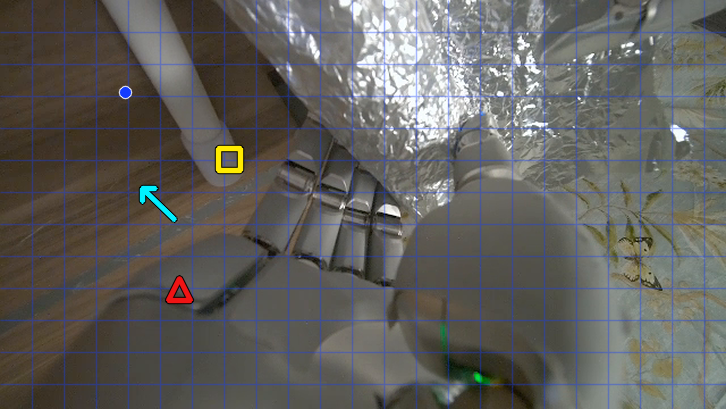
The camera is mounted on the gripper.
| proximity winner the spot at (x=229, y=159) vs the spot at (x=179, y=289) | The spot at (x=179, y=289). |
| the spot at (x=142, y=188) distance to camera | 224 millimetres. |
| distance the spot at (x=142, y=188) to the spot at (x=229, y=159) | 86 millimetres. |
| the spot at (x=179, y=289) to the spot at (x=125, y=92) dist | 195 millimetres. |
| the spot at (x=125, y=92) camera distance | 173 millimetres. |
